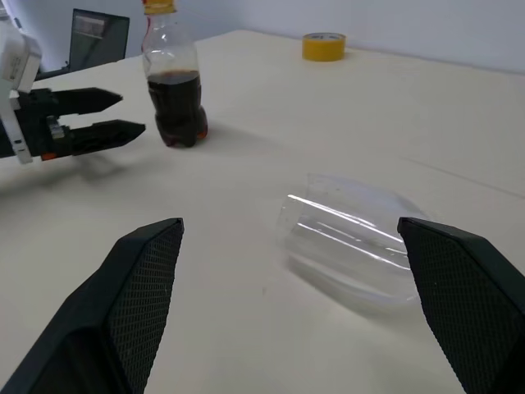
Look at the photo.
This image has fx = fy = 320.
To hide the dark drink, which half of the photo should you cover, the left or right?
left
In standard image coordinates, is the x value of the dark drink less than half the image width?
yes
